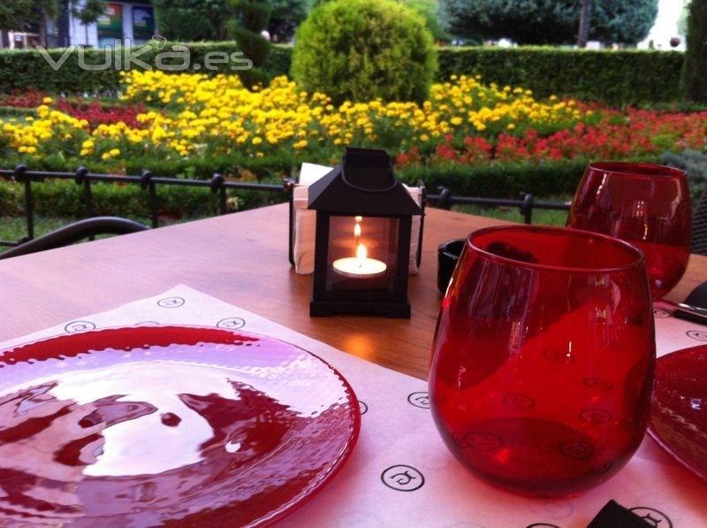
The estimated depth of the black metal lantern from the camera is 74.5cm.
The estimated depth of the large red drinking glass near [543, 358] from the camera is 48.3cm.
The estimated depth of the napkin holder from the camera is 79.7cm.
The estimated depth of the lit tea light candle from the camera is 74.2cm.
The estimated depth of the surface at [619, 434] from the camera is 49.1cm.
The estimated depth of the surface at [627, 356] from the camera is 48.3cm.
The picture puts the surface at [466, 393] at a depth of 49.8cm.
